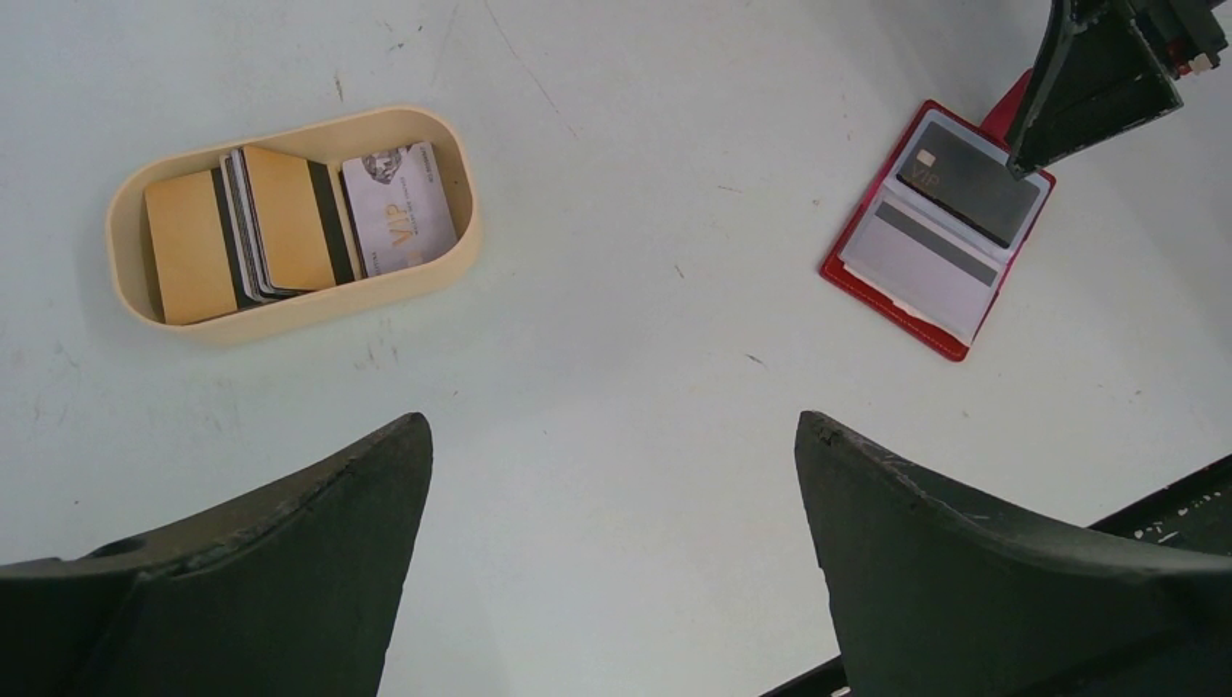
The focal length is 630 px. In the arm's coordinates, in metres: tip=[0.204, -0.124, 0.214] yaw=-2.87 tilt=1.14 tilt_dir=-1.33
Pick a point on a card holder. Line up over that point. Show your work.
Card holder: pixel (926, 250)
Spot straight below the gripper: (590, 477)
Error right in the image ≈ 0.210 m
Error up in the image ≈ 0.138 m
Image right, in the arm's axes = (cos(yaw), sin(yaw)) = (cos(-2.87), sin(-2.87)) = (-0.963, -0.268)
Image up, in the arm's axes = (-sin(yaw), cos(yaw)) = (0.268, -0.963)
Move = error right × image right + error up × image up = 0.210 × (-0.963, -0.268) + 0.138 × (0.268, -0.963) = (-0.165, -0.189) m
Target = tip + move = (0.204, -0.124) + (-0.165, -0.189) = (0.039, -0.313) m
Length of the move = √((-0.165)² + (-0.189)²) = 0.251 m
Lined up already (within 0.02 m)? 0.251 ≥ 0.02, so no
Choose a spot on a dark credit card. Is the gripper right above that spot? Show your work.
Dark credit card: pixel (952, 173)
Spot straight below the gripper: (590, 477)
Error right in the image ≈ 0.234 m
Error up in the image ≈ 0.192 m
Image right, in the arm's axes = (cos(yaw), sin(yaw)) = (cos(-2.87), sin(-2.87)) = (-0.963, -0.268)
Image up, in the arm's axes = (-sin(yaw), cos(yaw)) = (0.268, -0.963)
Move = error right × image right + error up × image up = 0.234 × (-0.963, -0.268) + 0.192 × (0.268, -0.963) = (-0.174, -0.248) m
Target = tip + move = (0.204, -0.124) + (-0.174, -0.248) = (0.030, -0.372) m
Length of the move = √((-0.174)² + (-0.248)²) = 0.303 m
Lined up (within 0.02 m)? 0.303 ≥ 0.02, so no
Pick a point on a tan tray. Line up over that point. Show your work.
Tan tray: pixel (331, 141)
Spot straight below the gripper: (590, 477)
Error right in the image ≈ -0.151 m
Error up in the image ≈ 0.188 m
Image right, in the arm's axes = (cos(yaw), sin(yaw)) = (cos(-2.87), sin(-2.87)) = (-0.963, -0.268)
Image up, in the arm's axes = (-sin(yaw), cos(yaw)) = (0.268, -0.963)
Move = error right × image right + error up × image up = -0.151 × (-0.963, -0.268) + 0.188 × (0.268, -0.963) = (0.196, -0.141) m
Target = tip + move = (0.204, -0.124) + (0.196, -0.141) = (0.400, -0.265) m
Length of the move = √(0.196² + (-0.141)²) = 0.241 m
Lined up already (within 0.02 m)? 0.241 ≥ 0.02, so no
